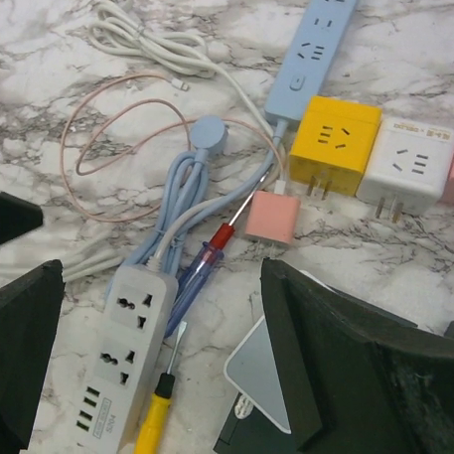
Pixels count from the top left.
For someone standing behind the camera and facing the same way, is the white power strip at (117, 386) to their right or left of the yellow cube socket at (338, 130)? -> Left.
Suppose the image were accidentally flipped horizontally. Would the yellow cube socket at (338, 130) then show up to the right or left of the white power strip at (117, 386)? -> Left.
